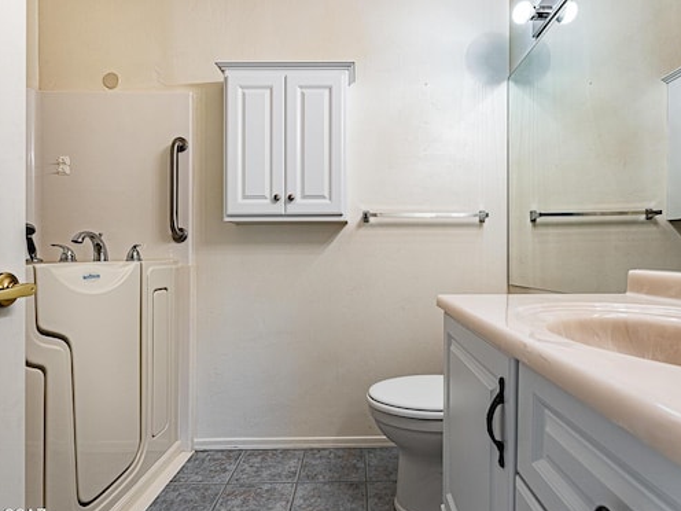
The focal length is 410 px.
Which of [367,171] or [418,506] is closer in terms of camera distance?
[418,506]

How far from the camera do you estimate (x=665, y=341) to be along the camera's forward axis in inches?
28.6

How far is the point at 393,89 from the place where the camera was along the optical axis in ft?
6.62

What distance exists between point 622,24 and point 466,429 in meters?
1.30

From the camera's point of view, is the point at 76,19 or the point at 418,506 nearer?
the point at 418,506

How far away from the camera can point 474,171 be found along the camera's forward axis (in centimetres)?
202

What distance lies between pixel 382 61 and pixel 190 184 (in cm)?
113

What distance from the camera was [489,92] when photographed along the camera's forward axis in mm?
2009

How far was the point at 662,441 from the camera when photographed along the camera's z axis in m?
0.30

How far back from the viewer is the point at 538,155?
1.75 meters

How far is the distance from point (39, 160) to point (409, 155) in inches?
71.3

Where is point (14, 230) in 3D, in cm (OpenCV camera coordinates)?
(-60, -5, 79)

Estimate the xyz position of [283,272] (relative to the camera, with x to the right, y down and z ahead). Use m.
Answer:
(-0.28, 0.08, 2.05)

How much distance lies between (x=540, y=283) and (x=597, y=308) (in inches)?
35.9

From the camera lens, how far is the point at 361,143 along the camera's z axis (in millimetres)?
2029

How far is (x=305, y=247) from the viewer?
2.05 metres

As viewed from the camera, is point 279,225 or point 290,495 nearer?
point 290,495

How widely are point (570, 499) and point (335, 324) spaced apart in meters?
1.60

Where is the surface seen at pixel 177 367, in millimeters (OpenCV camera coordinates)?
(-768, 530, 2013)

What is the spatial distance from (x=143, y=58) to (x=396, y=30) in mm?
1263

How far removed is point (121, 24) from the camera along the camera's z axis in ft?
6.87
